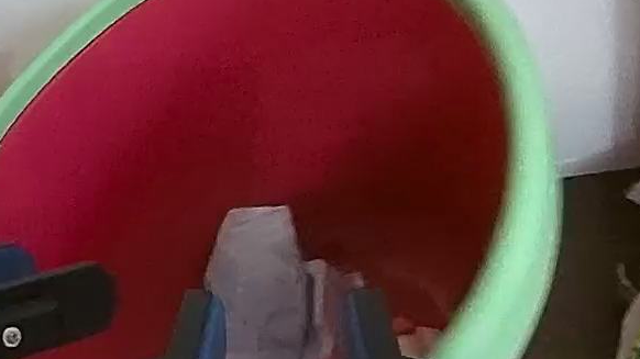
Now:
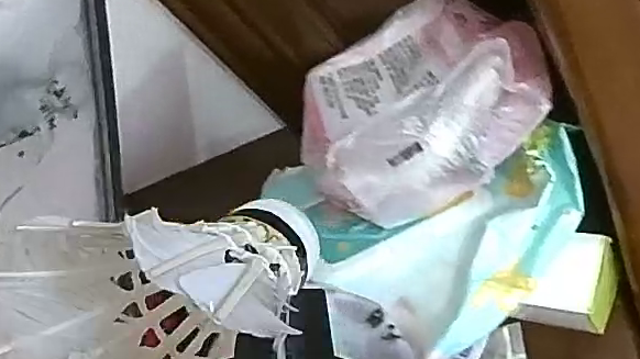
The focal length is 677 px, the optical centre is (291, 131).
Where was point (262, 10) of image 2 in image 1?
out of view
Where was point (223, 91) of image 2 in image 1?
[595, 124]
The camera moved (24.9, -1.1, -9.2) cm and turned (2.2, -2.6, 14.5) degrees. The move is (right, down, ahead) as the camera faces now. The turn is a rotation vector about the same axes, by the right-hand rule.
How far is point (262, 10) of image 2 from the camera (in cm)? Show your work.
Match in image 1: out of view, so can't triangulate
Estimated depth ≈ 36.7 cm
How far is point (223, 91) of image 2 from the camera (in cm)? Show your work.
Match in image 1: (595, 124)
Lens distortion: too large to triangulate
Estimated depth ≈ 47.4 cm
